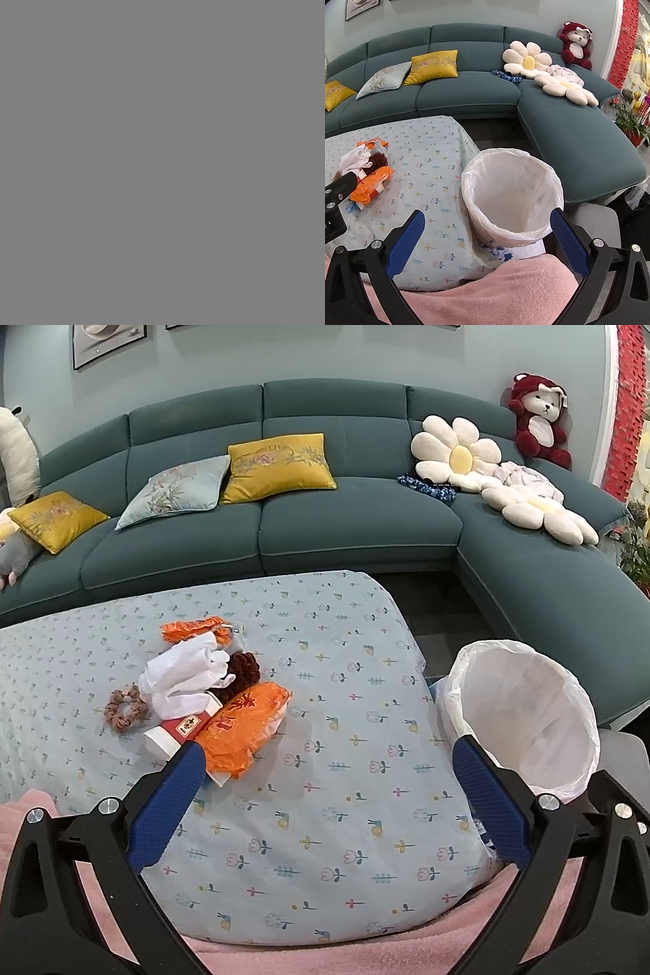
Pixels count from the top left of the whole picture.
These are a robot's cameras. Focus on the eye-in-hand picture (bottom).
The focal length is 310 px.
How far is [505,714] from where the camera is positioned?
0.485 metres

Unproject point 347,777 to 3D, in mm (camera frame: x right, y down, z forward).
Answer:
(24, 140, 319)

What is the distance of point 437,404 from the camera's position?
111.1 cm

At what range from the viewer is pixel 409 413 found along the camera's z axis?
1.173 meters

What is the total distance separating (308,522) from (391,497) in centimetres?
33.2

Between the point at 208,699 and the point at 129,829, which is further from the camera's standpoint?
the point at 208,699

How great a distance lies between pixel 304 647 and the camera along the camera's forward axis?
1.494 feet

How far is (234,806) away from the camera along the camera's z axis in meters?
0.294

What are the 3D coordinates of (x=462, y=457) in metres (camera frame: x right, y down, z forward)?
(0.662, -0.932, 1.169)

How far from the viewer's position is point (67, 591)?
33.47 inches

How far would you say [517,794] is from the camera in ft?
0.232

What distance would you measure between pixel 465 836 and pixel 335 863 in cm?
14.2

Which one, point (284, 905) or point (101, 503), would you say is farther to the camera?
point (101, 503)

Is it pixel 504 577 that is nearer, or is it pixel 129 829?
pixel 129 829

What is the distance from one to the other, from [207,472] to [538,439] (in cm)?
174.6

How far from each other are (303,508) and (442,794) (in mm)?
915

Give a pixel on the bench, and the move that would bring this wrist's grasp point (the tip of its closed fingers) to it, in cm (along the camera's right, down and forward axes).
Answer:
(336, 805), offset (1.1, 13.0, 16.6)

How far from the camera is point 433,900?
0.217 metres
